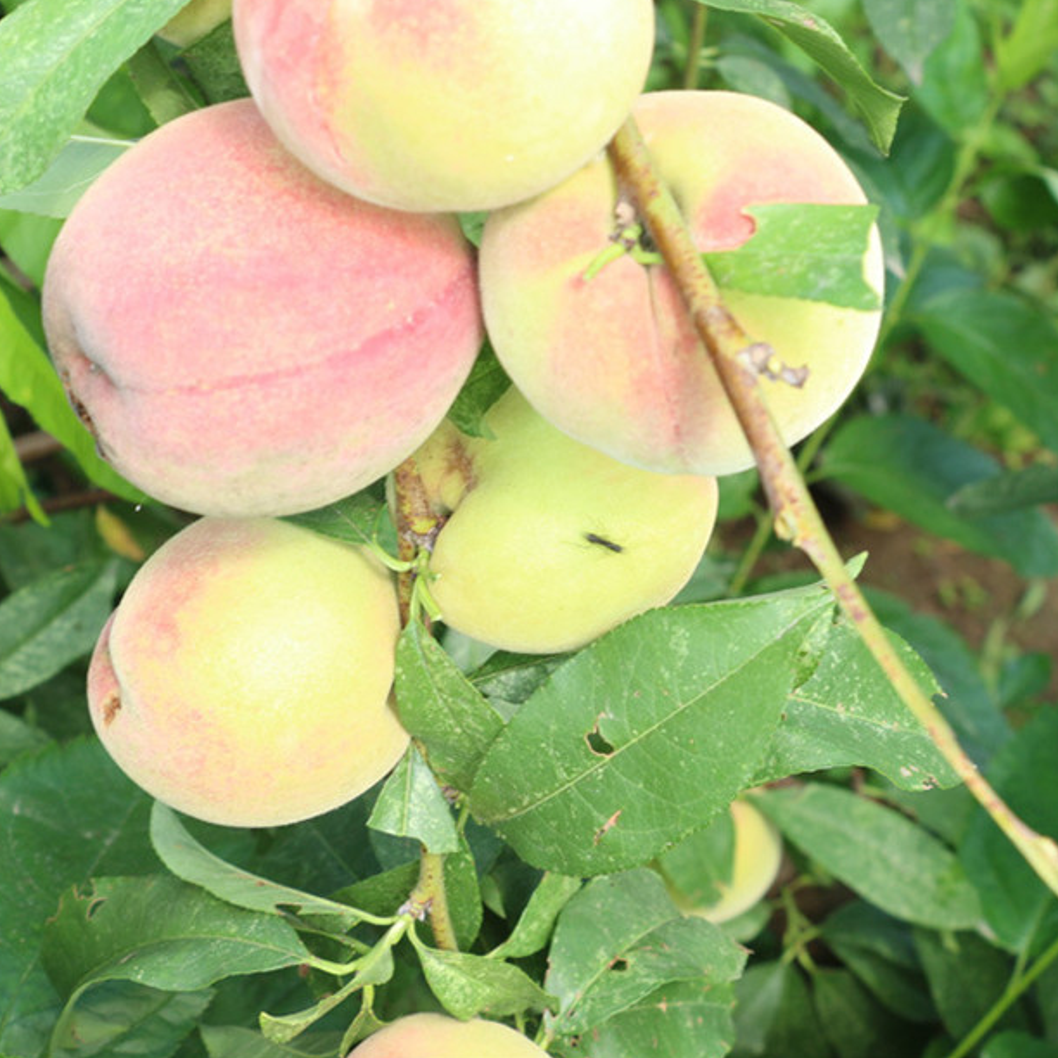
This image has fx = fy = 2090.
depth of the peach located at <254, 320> Estimated at 33.8 cm.
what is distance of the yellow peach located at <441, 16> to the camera Roughly 31.2 cm from the viewpoint.
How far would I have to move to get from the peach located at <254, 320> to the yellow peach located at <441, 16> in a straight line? Around 6.0 cm.
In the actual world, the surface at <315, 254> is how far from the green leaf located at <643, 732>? Straight line: 10.4 cm.
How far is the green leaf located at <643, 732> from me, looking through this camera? I'd say 37.2 cm.
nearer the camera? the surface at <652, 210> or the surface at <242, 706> The surface at <652, 210> sits closer.
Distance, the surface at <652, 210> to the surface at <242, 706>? Around 12.1 cm, point to point.
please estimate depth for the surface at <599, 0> Somewhere near 31.6 cm.
